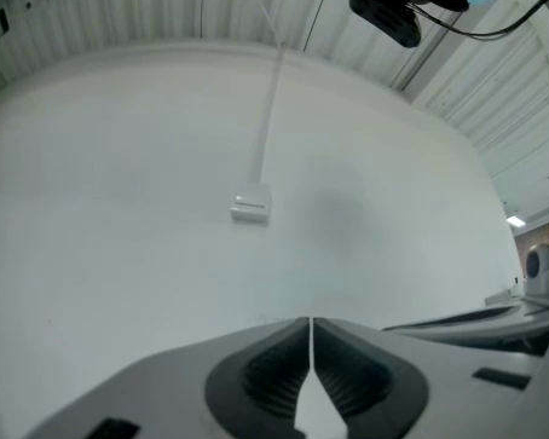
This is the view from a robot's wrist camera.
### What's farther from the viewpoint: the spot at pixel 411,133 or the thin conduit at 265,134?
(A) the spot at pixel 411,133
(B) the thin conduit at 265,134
(A) the spot at pixel 411,133

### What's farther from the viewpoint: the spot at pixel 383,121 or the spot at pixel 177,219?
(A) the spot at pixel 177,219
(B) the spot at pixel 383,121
(B) the spot at pixel 383,121

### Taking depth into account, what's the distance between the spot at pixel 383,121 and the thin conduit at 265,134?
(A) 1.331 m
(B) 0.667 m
(B) 0.667 m

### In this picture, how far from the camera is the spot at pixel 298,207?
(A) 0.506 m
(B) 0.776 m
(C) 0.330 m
(A) 0.506 m

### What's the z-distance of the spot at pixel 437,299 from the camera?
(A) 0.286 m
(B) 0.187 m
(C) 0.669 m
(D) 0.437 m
(D) 0.437 m

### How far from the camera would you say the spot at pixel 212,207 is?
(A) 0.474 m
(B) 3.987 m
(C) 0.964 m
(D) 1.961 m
(A) 0.474 m

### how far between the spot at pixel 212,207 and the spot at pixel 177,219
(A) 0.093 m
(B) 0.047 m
(A) 0.093 m

